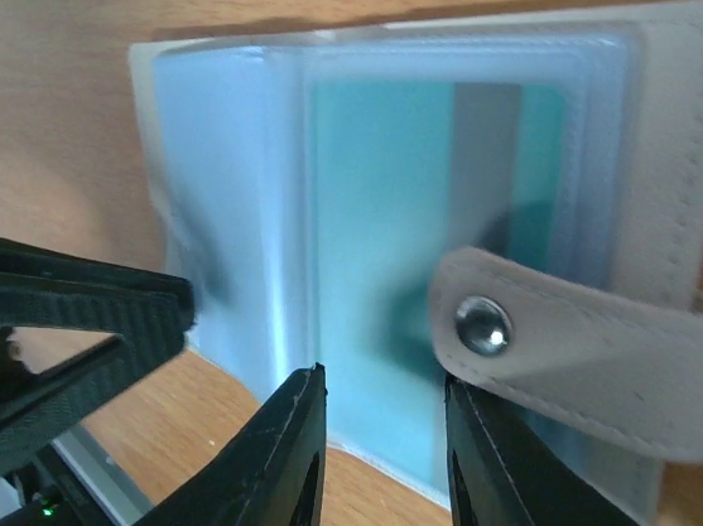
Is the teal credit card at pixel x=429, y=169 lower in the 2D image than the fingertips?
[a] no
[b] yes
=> a
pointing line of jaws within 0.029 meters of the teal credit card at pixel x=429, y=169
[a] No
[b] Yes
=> a
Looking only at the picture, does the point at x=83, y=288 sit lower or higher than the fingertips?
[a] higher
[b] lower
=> a
